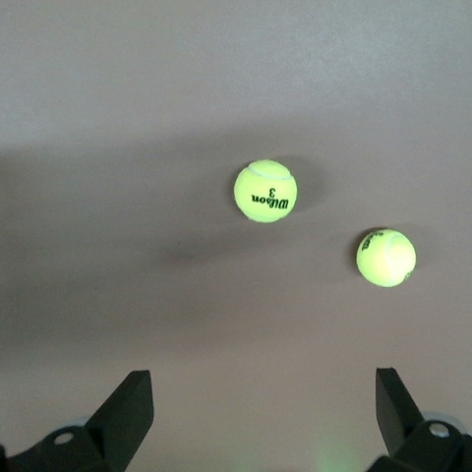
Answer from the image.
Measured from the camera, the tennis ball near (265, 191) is 395 millimetres away.
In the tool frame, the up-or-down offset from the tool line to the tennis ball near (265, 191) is 80 millimetres up.
